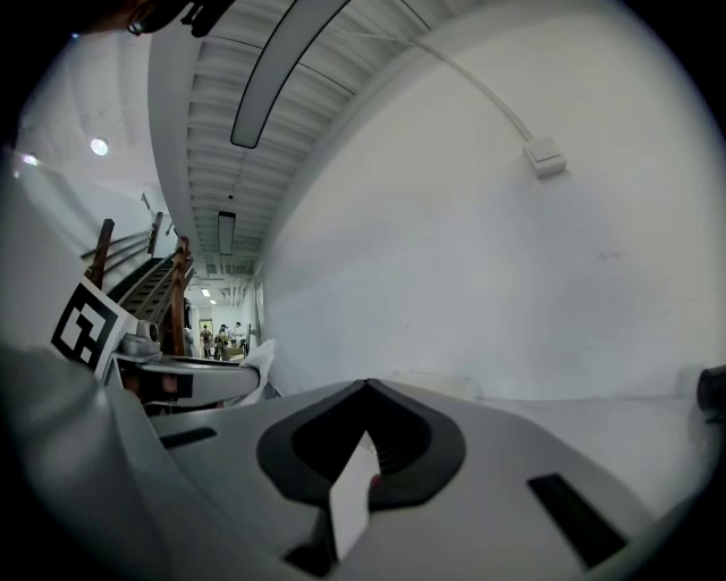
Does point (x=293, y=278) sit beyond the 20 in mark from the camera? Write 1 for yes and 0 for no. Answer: 1
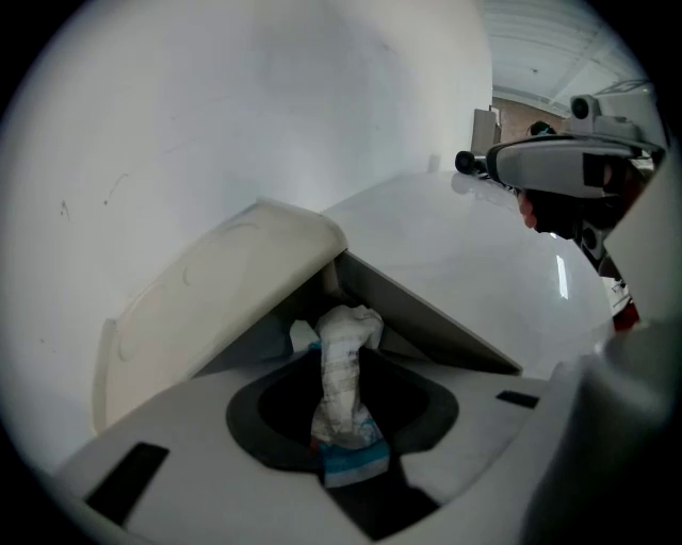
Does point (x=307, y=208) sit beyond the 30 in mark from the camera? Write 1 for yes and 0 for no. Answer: 0
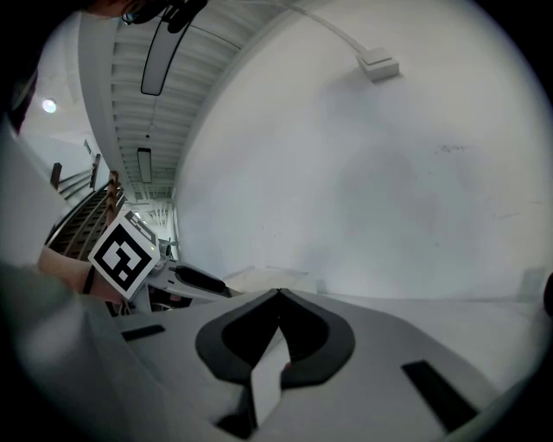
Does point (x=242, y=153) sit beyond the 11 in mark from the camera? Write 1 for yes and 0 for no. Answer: 1
